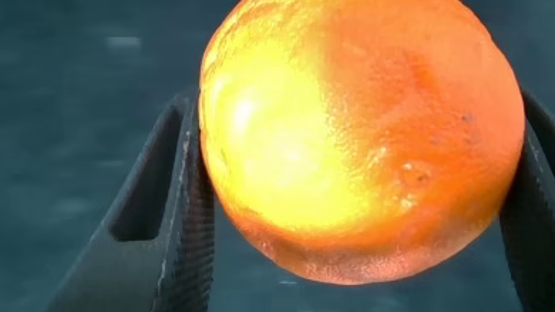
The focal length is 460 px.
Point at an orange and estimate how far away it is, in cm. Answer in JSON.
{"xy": [363, 123], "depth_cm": 7.7}
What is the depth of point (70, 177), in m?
0.172
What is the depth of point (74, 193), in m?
0.174
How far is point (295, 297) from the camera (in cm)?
21.3
